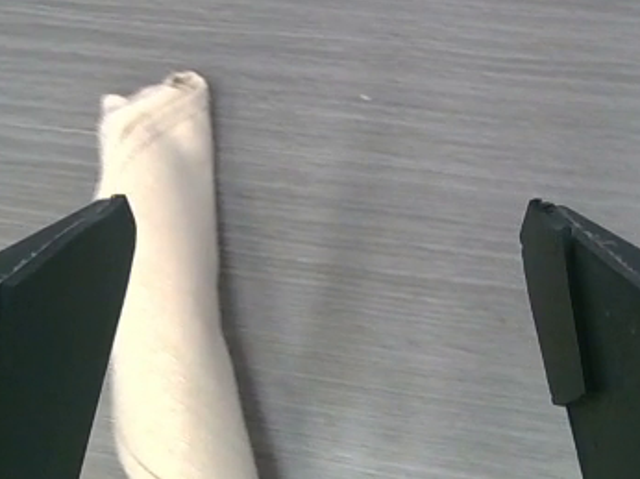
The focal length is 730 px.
Fingertips to the beige napkin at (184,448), what's the distance?
a: 0.66 meters b: 0.18 meters c: 0.34 meters
b

